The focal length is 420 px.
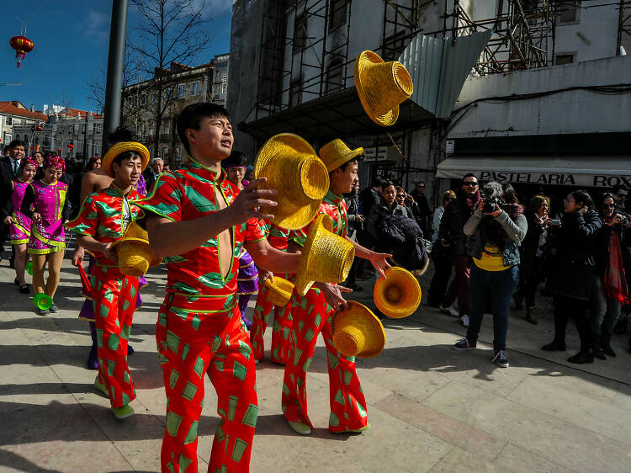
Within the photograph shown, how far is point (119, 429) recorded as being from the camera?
275 centimetres

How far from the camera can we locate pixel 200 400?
1.88 meters

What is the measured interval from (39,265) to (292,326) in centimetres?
433

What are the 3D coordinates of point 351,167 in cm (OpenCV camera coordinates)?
(25, -48, 293)

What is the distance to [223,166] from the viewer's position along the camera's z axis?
211 inches

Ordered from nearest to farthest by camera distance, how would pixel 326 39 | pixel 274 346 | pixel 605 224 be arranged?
pixel 274 346, pixel 605 224, pixel 326 39

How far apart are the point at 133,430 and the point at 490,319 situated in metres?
5.21

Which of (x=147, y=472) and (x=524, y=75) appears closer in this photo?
(x=147, y=472)

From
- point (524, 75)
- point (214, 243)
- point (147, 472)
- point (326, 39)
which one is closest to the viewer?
point (214, 243)

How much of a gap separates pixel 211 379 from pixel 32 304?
4.83 meters

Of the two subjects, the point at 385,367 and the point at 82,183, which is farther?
the point at 385,367

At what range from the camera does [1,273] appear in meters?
7.27

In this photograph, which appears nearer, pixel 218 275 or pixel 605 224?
pixel 218 275

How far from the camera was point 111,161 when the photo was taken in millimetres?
3270

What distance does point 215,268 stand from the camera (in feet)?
6.17

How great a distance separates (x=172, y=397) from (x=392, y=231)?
423 cm

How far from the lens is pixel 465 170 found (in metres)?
10.8

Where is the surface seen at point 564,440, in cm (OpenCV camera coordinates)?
(176, 144, 299)

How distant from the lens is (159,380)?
11.7 ft

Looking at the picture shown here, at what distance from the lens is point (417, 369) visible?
13.6 ft

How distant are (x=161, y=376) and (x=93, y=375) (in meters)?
0.55

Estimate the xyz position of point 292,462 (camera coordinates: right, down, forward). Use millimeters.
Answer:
(-137, 1337, 2506)

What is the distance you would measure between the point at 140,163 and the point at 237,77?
20.6 metres
